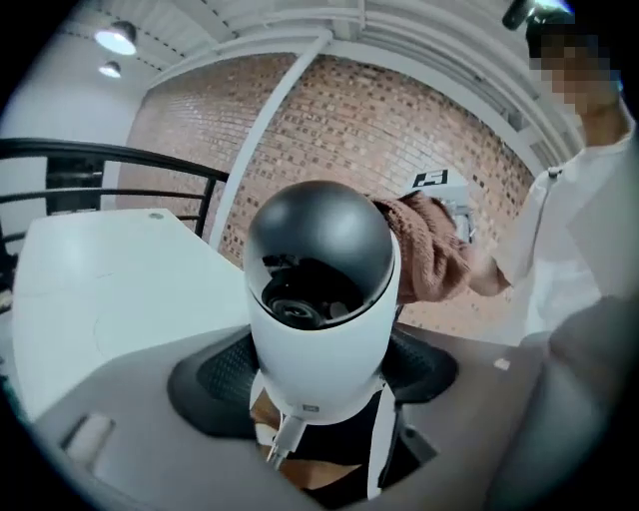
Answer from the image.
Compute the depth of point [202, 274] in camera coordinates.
36.2 centimeters or so.

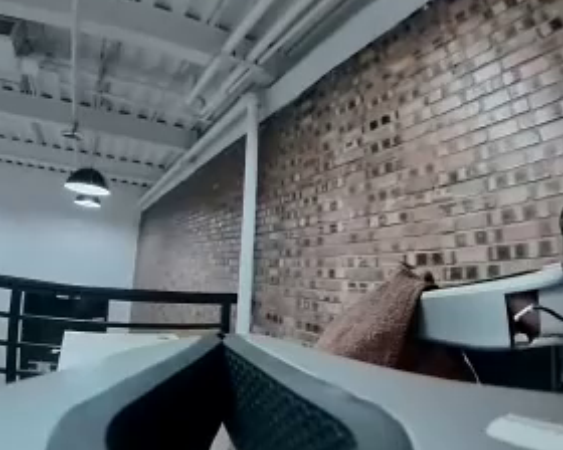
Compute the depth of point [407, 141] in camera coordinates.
134.4 centimeters or so.

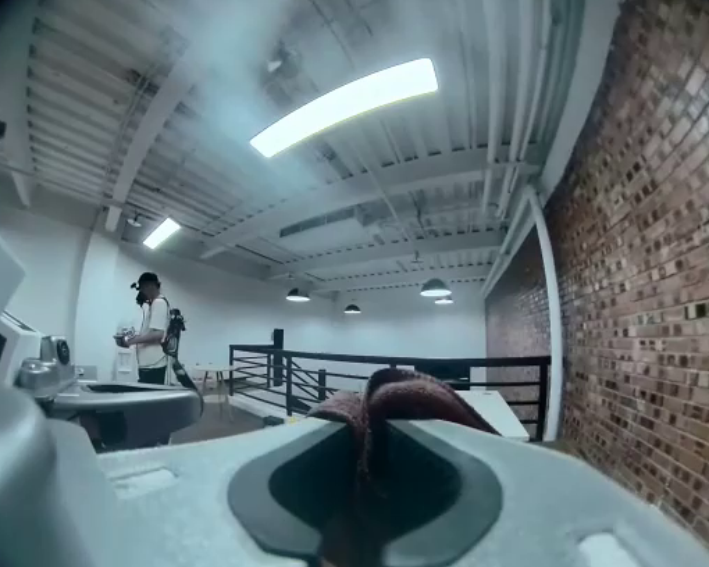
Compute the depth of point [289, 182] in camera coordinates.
250.1 centimeters or so.

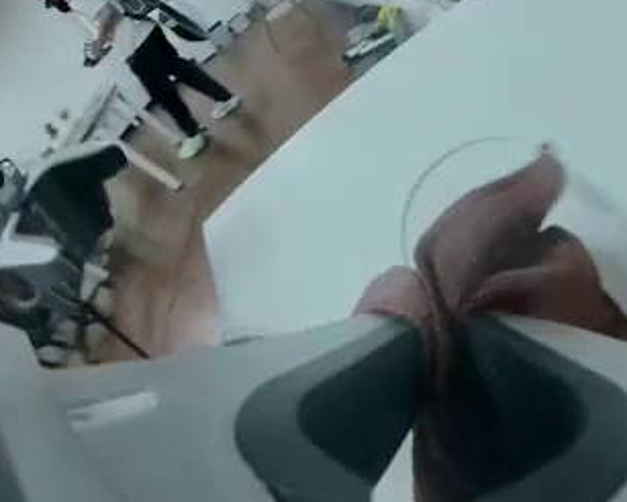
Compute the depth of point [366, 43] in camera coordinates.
166.9 centimeters or so.

